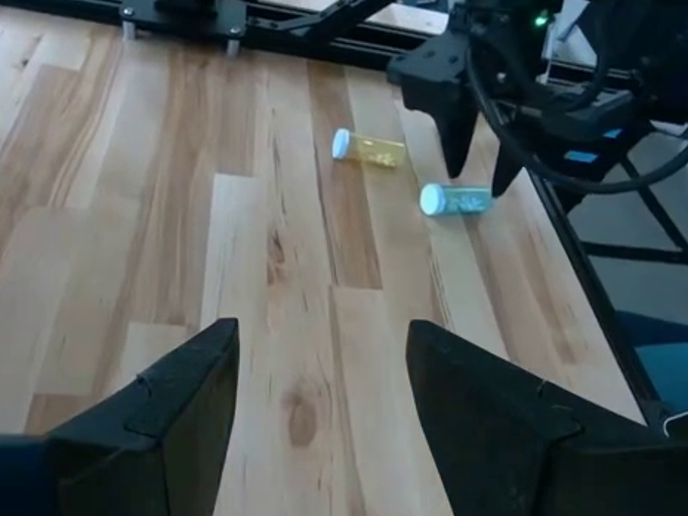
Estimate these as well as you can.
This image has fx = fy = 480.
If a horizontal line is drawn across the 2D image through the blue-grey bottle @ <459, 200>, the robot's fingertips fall below it.
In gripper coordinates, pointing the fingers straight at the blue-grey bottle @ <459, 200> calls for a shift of 13.5 centimeters right and 3.6 centimeters down.
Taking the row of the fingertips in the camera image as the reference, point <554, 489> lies below it.
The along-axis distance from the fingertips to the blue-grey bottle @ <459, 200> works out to 30.6 centimeters.
